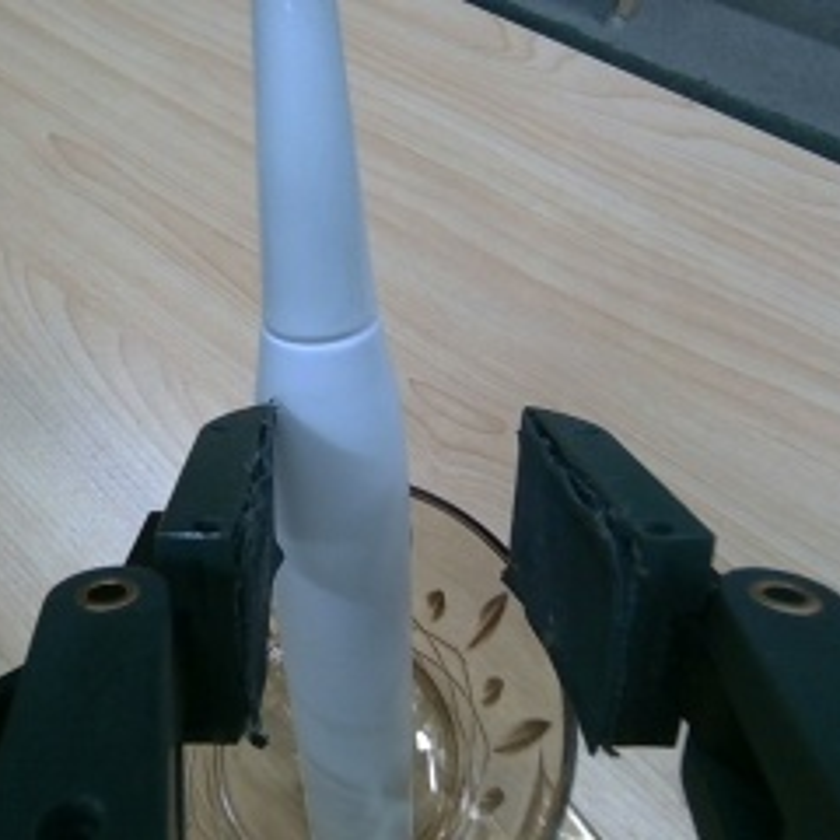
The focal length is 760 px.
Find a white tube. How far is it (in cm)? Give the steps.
Pixel: (330, 383)
Opposite edges: (276, 424), (399, 414)
Apparent size = sqrt((399 - 276)^2 + (424 - 414)^2) = 123 px
True size ≈ 1.5 cm
Depth = focal length * true size / apparent size = 760 * 1.5 / 123 = 9.3 cm
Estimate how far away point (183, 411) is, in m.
0.256
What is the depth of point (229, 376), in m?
0.262
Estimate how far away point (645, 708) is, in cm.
7.4
